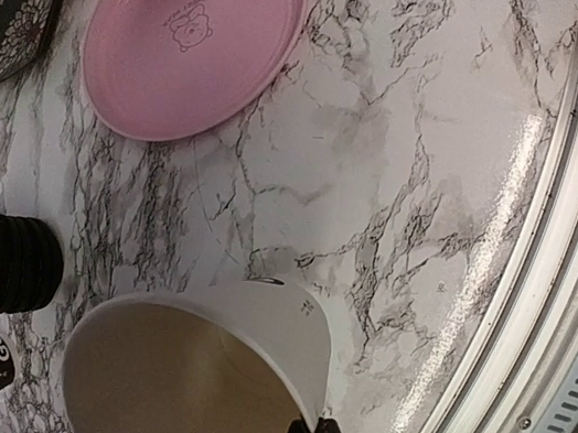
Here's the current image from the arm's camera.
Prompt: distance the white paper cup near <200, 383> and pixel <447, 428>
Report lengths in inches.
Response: 7.6

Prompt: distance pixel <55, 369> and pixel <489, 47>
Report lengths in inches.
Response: 19.4

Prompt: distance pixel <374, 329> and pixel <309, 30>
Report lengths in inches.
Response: 8.6

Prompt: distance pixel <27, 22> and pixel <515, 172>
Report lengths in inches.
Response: 20.0

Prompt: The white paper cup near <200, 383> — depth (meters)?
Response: 0.152

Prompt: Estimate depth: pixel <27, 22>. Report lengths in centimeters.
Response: 32.3

